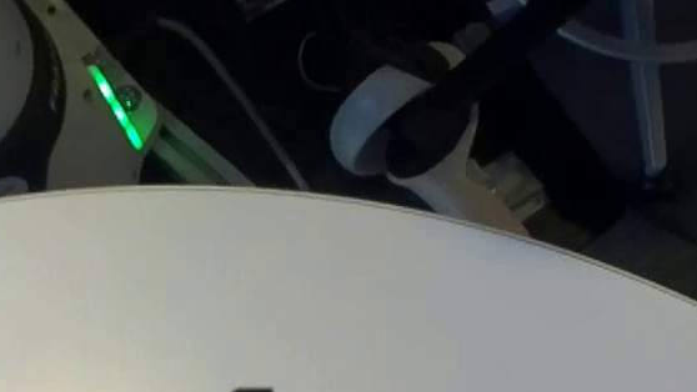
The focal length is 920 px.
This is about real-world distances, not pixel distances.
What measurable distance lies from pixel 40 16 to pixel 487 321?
372 mm

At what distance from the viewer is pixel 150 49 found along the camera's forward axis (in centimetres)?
64.0

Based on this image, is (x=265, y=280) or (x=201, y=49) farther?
(x=201, y=49)

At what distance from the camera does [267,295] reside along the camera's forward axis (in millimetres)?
350

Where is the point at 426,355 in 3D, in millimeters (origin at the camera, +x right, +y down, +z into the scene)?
(29, 60, 341)

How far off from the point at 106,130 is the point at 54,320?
0.865ft

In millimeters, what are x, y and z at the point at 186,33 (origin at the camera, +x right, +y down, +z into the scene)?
(-110, -110, 640)

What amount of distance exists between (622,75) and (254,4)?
4.238ft

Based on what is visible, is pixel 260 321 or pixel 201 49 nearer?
pixel 260 321

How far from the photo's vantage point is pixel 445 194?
576mm

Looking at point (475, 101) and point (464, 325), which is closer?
point (464, 325)

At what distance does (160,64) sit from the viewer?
2.089 feet

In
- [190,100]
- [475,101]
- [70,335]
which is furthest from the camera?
[190,100]

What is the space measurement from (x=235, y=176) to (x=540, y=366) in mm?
316

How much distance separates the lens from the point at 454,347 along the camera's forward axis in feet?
1.124

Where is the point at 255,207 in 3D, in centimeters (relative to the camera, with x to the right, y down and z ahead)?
(-3.7, 0.5, 36.4)

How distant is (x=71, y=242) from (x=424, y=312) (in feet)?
0.459

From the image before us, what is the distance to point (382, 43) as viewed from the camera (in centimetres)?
52.3

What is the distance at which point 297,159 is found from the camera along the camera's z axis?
620mm

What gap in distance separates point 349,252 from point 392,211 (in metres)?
0.025

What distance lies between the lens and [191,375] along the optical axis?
0.339 meters

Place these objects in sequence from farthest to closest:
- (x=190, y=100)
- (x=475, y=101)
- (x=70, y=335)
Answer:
1. (x=190, y=100)
2. (x=475, y=101)
3. (x=70, y=335)

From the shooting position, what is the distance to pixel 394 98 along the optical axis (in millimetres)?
534
